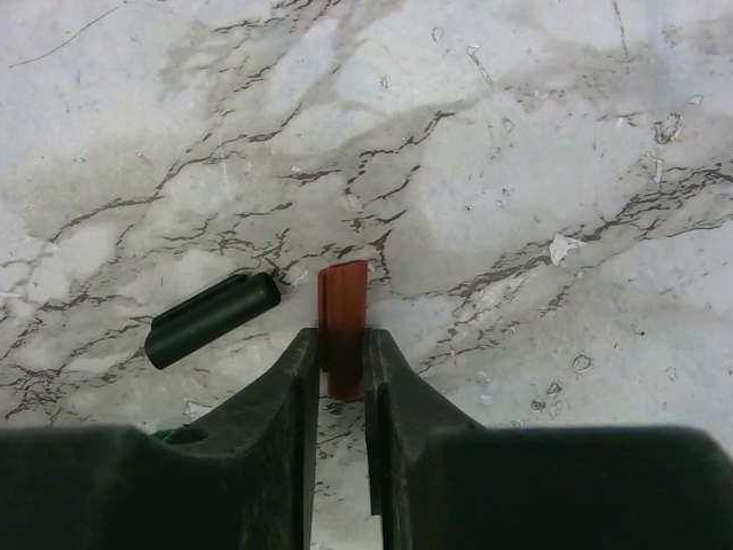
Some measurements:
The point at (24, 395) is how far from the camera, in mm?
159
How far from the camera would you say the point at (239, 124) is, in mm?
139
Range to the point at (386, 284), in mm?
149
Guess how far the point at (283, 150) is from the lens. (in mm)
141
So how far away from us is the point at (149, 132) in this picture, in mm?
140
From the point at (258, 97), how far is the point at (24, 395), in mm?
121
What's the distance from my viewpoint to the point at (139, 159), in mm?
142
